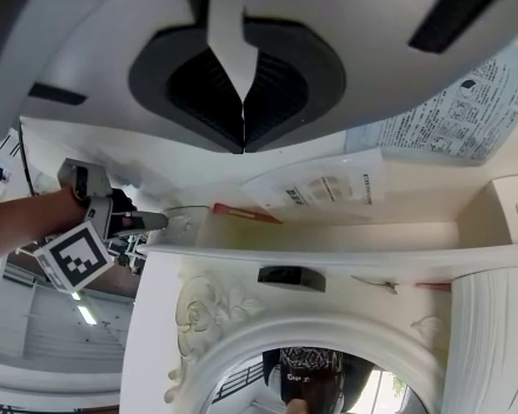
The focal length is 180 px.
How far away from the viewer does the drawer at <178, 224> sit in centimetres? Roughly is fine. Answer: 29
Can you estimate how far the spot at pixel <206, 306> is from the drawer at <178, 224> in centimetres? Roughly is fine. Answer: 17
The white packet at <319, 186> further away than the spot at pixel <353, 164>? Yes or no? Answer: Yes
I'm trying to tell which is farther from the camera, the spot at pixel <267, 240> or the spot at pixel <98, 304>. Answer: spot at pixel <98, 304>
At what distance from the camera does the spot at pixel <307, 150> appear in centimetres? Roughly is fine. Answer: 16
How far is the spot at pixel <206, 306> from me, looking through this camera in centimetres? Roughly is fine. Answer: 30
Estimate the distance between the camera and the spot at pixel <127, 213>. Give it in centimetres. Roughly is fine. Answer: 22
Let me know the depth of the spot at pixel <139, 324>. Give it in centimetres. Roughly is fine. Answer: 42
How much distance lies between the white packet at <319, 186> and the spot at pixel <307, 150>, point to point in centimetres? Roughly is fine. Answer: 5
